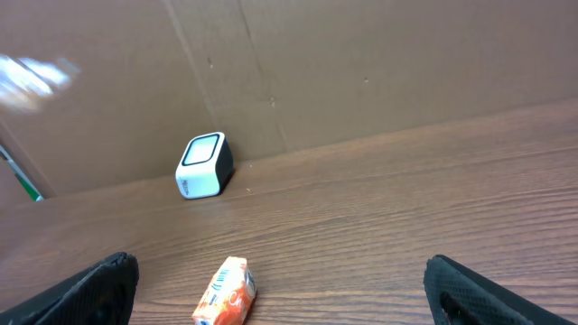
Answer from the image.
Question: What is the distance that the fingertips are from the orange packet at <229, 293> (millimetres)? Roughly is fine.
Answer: 215 mm

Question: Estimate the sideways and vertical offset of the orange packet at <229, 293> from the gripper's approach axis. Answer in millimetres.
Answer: 55 mm to the left, 162 mm down

